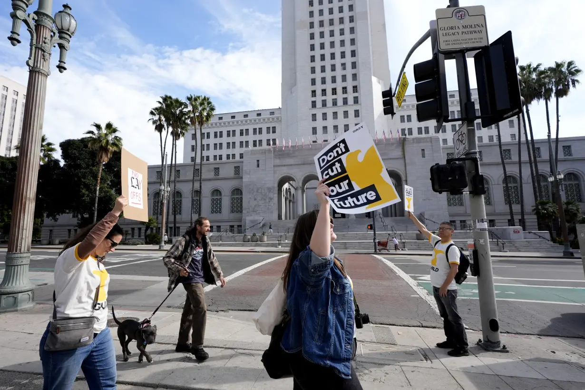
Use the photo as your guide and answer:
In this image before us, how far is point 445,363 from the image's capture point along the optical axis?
4.03 metres

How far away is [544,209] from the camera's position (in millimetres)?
27484

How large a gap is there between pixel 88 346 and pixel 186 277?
211 cm

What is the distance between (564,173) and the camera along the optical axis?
40312 mm

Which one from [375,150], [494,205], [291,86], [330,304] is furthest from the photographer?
[291,86]

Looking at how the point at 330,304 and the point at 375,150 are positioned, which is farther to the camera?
the point at 375,150

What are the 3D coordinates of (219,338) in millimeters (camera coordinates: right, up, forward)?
(-1220, -2388, 4922)

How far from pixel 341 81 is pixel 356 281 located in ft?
196

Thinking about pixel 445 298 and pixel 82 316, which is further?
pixel 445 298

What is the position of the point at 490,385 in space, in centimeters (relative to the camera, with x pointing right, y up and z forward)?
(229, -222, 344)

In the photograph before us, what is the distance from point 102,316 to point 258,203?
39.9m

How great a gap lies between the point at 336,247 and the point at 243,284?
18608 millimetres

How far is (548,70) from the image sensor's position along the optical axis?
103 feet

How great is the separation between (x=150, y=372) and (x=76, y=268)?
2.05 metres

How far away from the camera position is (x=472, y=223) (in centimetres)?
524

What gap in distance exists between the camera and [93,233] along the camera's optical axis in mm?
2252

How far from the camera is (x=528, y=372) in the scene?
12.4ft

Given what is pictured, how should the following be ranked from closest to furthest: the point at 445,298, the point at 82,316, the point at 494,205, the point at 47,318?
1. the point at 82,316
2. the point at 445,298
3. the point at 47,318
4. the point at 494,205

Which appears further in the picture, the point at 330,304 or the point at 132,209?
the point at 132,209

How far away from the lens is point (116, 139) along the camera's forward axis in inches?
1141

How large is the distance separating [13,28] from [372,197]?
8554mm

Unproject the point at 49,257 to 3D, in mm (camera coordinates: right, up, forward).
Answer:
(-15499, -3985, 18891)

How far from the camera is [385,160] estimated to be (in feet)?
130
